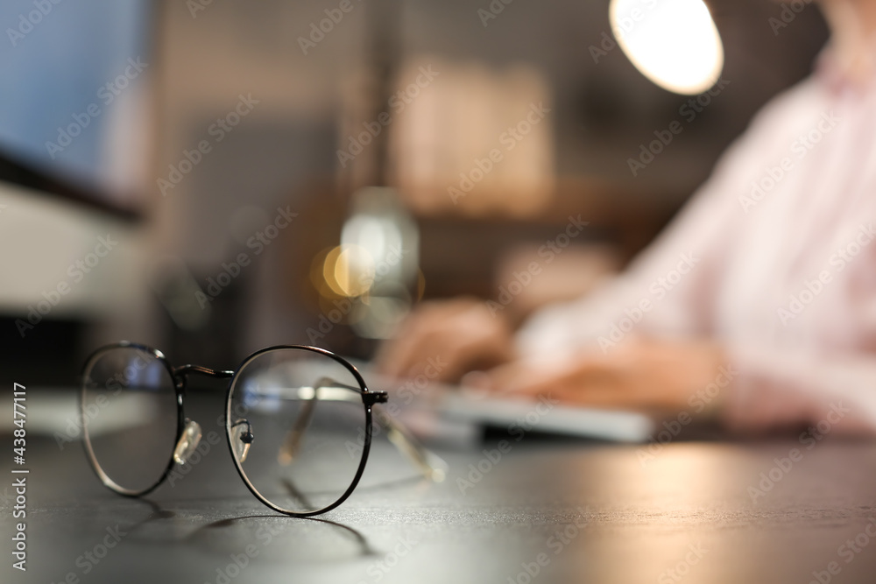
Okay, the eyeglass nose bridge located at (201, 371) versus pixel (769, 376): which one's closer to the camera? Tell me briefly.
The eyeglass nose bridge located at (201, 371) is the nearer one.
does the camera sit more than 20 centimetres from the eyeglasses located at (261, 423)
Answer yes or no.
yes
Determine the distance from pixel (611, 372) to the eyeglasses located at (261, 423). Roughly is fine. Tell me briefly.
Just about 23 centimetres.
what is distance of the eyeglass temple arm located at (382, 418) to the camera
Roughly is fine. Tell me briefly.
Looks like 43 centimetres.
